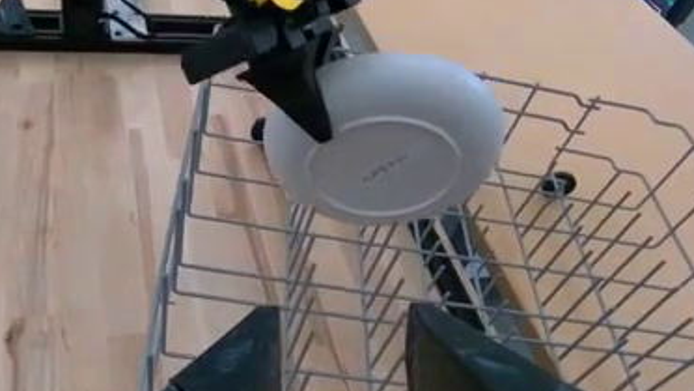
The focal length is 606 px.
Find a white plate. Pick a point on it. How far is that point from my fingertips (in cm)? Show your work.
Where the fingertips would meet: pixel (342, 342), depth ≈ 10.9 cm
White plate: pixel (389, 141), depth ≈ 46.2 cm
Forward = object depth − fingertip depth = 46.2 − 10.9 = 35.3 cm
Right of the fingertips ≈ 7.0 cm
Down from the fingertips ≈ -9.3 cm
Straight-line distance = √(forward² + right² + down²) = √(35.3² + 7.0² + (-9.3)²) = 37.2 cm
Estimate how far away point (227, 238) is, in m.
0.674
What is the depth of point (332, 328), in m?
0.621
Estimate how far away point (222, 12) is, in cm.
96.8
